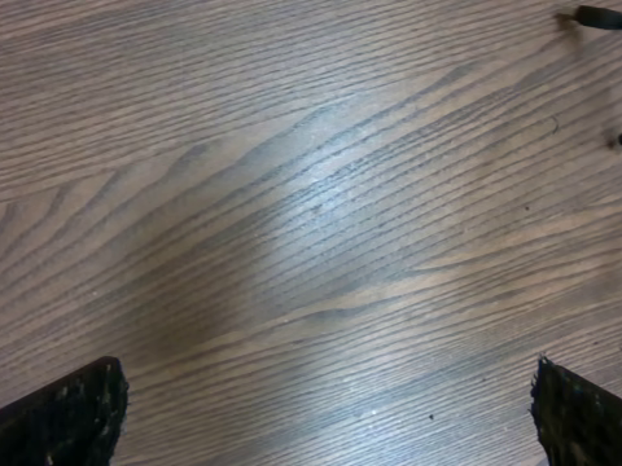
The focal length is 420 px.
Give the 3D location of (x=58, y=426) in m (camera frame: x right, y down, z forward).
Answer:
(-0.044, 0.034, 0.075)

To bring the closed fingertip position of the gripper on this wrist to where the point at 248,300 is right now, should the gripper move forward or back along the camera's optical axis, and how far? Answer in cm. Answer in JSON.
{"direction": "forward", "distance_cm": 17.7}

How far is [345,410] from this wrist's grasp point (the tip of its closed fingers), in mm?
206

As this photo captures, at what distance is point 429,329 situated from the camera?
283mm

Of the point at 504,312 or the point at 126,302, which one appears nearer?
the point at 126,302

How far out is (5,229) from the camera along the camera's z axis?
260mm

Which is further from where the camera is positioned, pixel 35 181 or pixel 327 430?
pixel 327 430

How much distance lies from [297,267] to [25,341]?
0.559 feet

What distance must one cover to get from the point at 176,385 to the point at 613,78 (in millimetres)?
365

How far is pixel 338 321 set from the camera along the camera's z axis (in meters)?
0.28

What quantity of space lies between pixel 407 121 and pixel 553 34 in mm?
123

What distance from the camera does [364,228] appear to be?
0.28 meters

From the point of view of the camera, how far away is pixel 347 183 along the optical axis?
274 millimetres

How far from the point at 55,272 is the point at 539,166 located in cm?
32.3

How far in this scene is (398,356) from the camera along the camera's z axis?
282 millimetres

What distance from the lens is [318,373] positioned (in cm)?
27.8

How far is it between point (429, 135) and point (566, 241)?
4.95 inches

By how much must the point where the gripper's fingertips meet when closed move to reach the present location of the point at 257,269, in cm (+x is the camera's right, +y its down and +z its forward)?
(-3.9, -1.0, 17.7)

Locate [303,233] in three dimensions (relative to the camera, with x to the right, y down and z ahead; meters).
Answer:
(-0.004, 0.000, 0.273)

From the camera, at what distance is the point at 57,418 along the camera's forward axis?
75 mm

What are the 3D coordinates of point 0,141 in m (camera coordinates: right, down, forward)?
(-0.183, -0.054, 0.257)

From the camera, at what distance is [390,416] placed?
0.931 ft

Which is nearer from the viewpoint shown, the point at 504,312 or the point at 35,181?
the point at 35,181

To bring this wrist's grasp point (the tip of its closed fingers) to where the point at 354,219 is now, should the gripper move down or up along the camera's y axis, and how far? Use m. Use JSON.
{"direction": "up", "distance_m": 0.043}

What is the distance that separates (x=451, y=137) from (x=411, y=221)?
0.207ft
